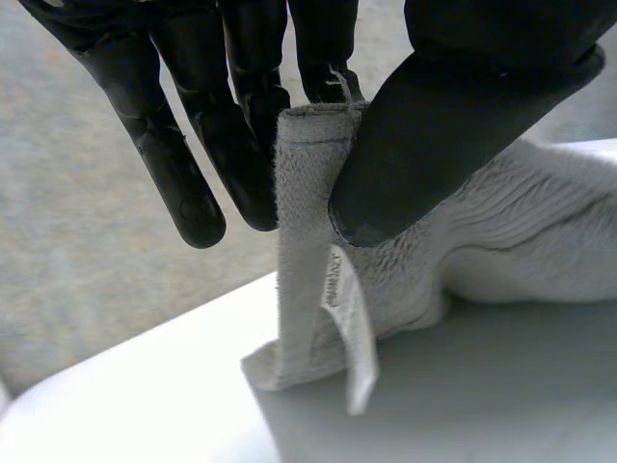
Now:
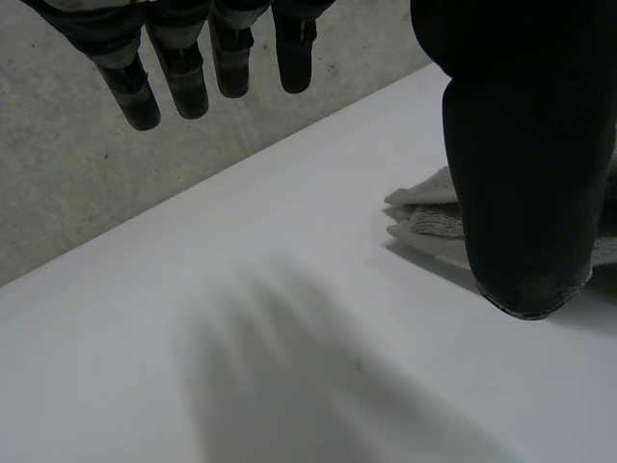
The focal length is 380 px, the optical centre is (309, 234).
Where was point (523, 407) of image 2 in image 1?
out of view
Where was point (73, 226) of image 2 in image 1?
[169, 301]
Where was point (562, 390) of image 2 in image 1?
out of view
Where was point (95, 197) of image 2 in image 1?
[191, 277]
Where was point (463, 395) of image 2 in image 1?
out of view
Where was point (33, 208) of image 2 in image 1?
[141, 284]
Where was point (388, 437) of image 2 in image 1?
out of view
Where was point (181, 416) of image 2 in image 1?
out of view
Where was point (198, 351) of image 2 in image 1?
[318, 433]
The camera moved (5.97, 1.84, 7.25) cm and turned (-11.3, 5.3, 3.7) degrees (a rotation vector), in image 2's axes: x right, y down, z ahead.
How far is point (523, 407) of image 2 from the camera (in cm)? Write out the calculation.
In image 1: out of view, so can't triangulate
Depth by eye ≈ 14.3 cm
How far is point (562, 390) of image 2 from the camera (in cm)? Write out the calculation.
In image 1: out of view, so can't triangulate
Depth by eye ≈ 14.4 cm
